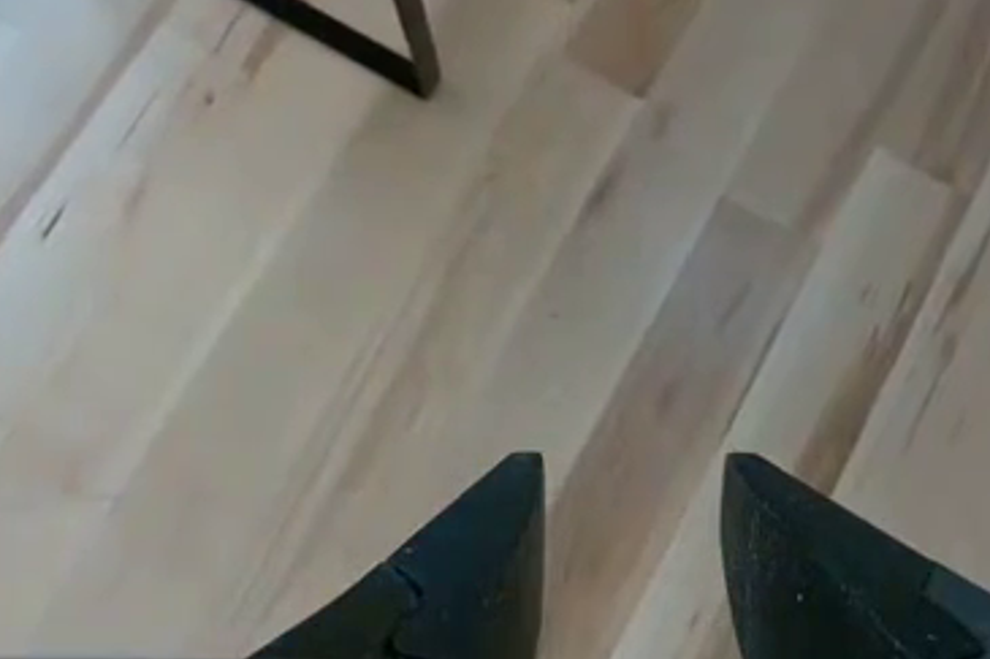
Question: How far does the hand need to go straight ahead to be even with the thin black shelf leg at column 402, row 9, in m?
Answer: 0.193 metres ahead.

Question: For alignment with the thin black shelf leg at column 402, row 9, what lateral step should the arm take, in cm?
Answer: 6.1 centimetres left, approximately.

